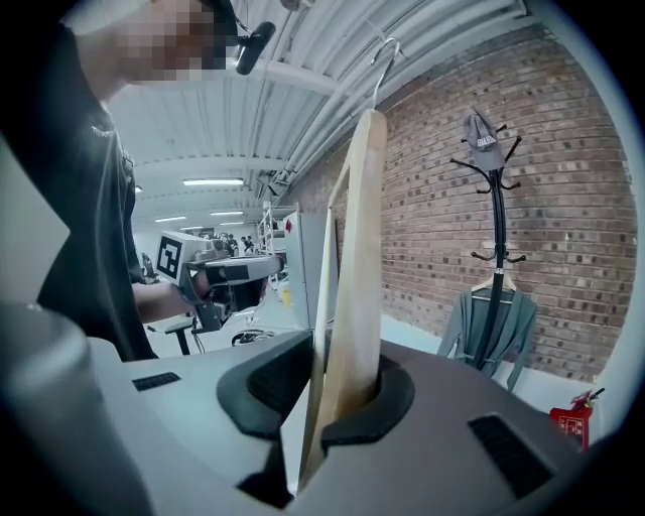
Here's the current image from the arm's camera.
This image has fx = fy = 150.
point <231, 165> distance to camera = 237.6 cm
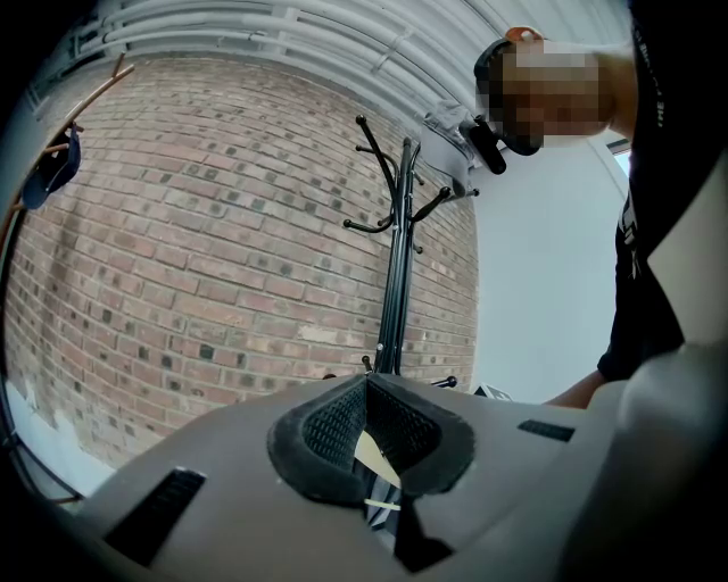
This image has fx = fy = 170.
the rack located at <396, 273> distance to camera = 33.2 cm
